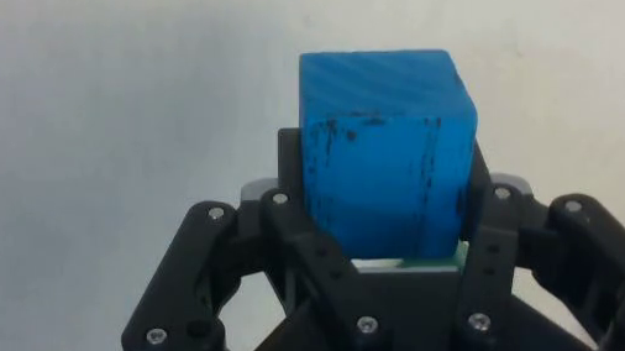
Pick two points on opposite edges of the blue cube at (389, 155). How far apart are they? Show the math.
Physical size ~ 4.1 cm
Edge pixels: (303, 155), (472, 155)
Size in the image = 472 - 303 = 169 px
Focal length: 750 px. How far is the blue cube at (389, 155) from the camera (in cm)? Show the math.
Depth = focal length * physical size / size in the image = 750 * 4.1 / 169 = 18.2 cm
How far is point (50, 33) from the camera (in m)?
0.354
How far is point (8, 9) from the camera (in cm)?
34.6
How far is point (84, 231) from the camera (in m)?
0.417
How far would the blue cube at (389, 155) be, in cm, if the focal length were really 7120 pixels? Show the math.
Depth = focal length * physical size / size in the image = 7120 * 4.1 / 169 = 172.7 cm
